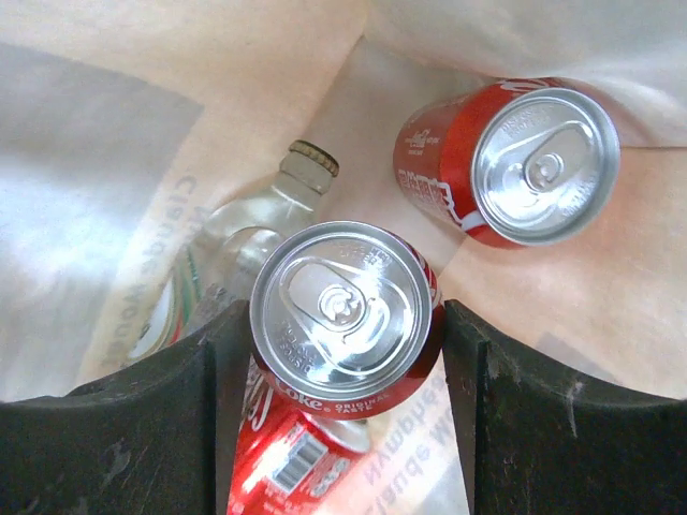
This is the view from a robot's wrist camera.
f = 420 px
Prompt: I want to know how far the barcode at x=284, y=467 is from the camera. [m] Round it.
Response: 0.20 m

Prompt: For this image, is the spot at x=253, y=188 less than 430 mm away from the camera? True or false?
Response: true

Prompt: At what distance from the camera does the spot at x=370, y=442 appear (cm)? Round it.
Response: 22 cm

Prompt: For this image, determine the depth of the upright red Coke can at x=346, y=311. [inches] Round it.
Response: 5 in

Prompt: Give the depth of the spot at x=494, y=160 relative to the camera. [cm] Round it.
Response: 15 cm

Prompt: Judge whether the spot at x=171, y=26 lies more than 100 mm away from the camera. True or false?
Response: true

